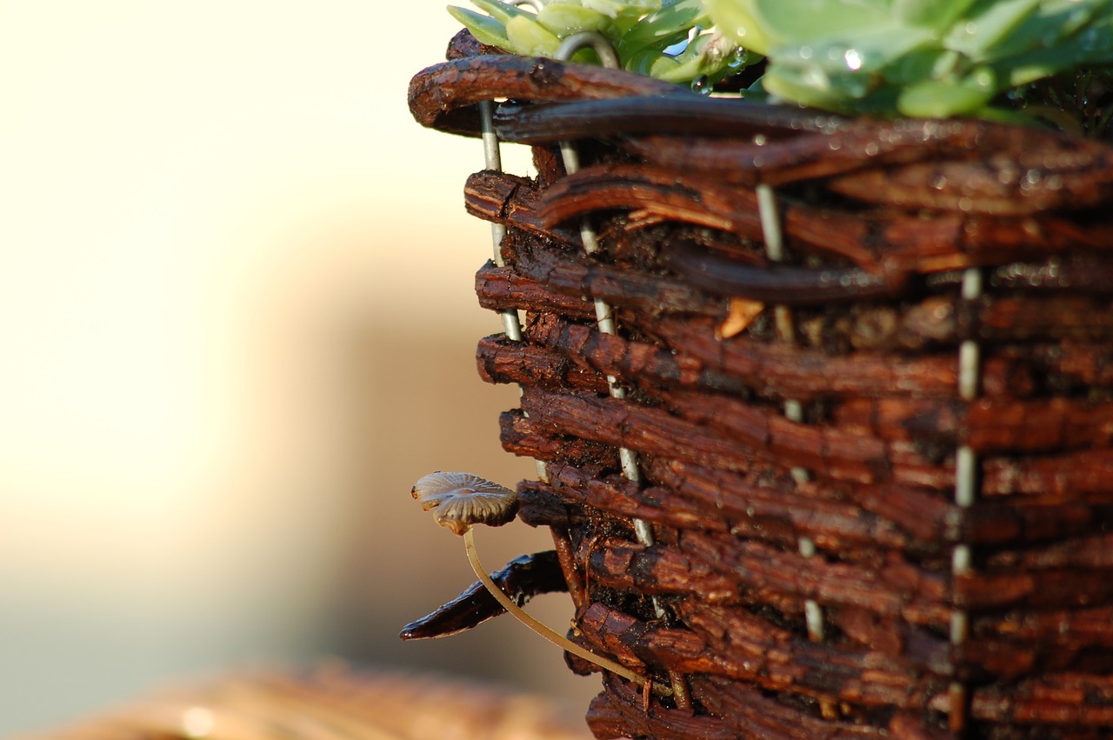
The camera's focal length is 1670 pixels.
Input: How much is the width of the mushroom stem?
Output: About 0.002 m
